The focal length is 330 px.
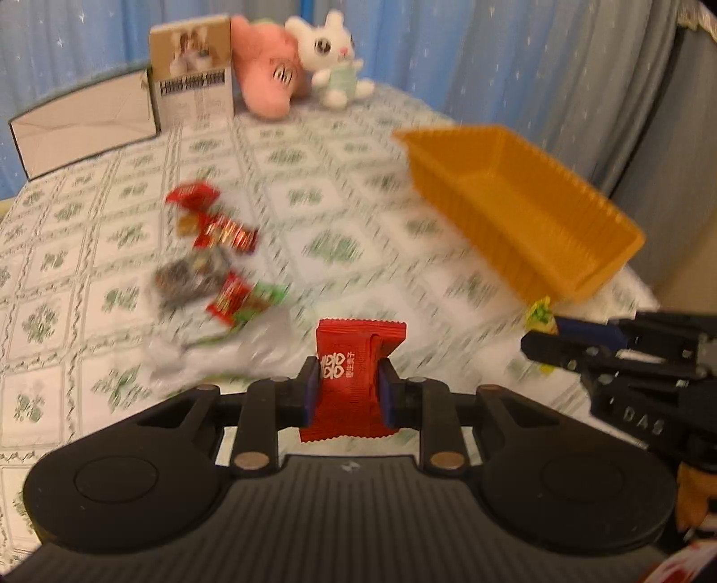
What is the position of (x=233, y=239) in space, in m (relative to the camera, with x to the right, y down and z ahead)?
(-0.106, -0.040, 0.291)

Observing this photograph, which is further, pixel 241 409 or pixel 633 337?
pixel 633 337

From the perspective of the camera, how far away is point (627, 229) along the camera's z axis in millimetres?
299

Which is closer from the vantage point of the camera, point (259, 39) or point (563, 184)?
point (563, 184)

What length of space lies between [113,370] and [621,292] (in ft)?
1.758

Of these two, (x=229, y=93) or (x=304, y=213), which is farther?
(x=229, y=93)

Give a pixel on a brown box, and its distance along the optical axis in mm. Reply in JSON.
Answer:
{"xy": [193, 72], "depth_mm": 422}

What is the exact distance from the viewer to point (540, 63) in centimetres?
75.3

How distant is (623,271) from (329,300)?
1.287 ft

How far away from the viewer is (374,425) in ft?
0.430

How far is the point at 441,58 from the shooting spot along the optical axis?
0.745 metres

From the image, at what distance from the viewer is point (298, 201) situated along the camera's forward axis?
357 mm

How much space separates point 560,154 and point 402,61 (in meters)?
0.676

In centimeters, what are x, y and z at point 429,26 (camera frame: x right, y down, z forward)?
(20.7, -67.3, 66.9)

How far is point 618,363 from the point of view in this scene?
0.383 ft

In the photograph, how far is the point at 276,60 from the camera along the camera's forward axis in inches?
18.82

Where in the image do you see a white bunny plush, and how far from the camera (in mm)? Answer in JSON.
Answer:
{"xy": [334, 58], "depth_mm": 483}

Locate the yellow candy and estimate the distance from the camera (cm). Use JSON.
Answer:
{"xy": [541, 312], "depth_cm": 18.2}

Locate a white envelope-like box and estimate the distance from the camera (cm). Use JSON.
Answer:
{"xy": [85, 121], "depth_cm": 36.5}

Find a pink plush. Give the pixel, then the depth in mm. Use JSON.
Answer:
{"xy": [269, 76], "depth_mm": 478}

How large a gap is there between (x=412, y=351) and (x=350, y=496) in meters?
0.203

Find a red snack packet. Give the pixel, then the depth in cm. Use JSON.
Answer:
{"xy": [356, 354], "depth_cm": 13.6}

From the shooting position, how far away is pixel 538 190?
1.311 ft
